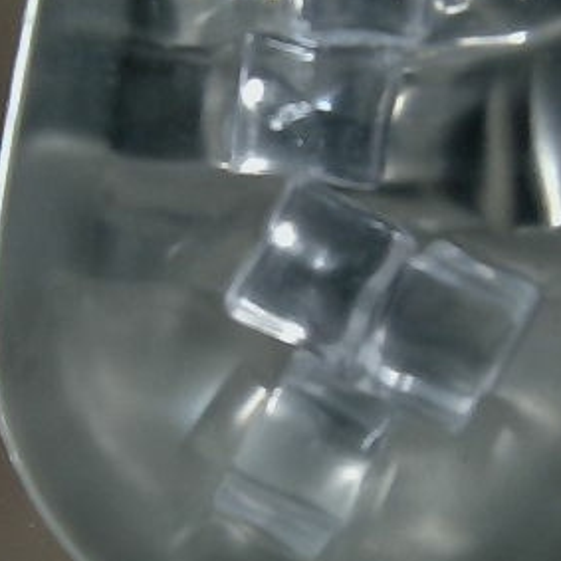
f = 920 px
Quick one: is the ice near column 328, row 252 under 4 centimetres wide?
yep
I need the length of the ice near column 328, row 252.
I'd say 2.5 centimetres.
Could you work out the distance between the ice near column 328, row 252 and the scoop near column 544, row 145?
Best guess: 4.7 centimetres.
